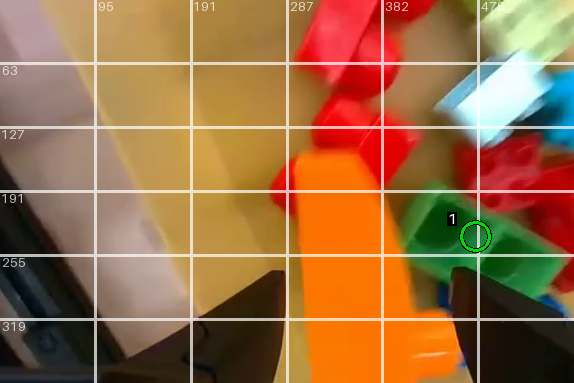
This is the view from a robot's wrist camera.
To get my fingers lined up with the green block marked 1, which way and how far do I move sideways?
4.8 cm right
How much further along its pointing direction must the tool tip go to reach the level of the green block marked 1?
5.3 cm
